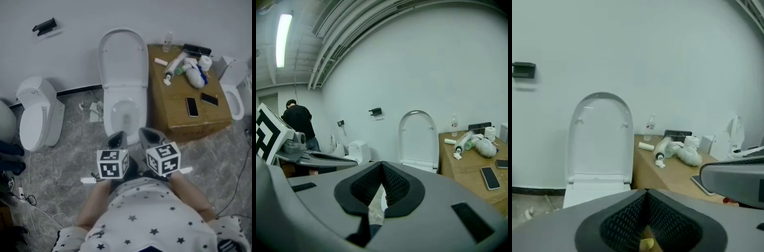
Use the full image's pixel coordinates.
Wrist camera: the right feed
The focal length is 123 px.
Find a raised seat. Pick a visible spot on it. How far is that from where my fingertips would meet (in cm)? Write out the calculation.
Where the fingertips would meet: at (655, 184), depth ≈ 11.0 cm
Raised seat: at (600, 137), depth ≈ 67.7 cm
Forward = object depth - fingertip depth = 67.7 - 11.0 = 56.7 cm
Right of the fingertips ≈ -27.0 cm
Down from the fingertips ≈ 0.2 cm
Straight-line distance = sqrt(forward^2 + right^2 + down^2) = sqrt(56.7^2 + (-27.0)^2 + 0.2^2) = 62.8 cm
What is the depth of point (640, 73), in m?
0.915
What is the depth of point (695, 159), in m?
0.719
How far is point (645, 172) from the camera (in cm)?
65.7
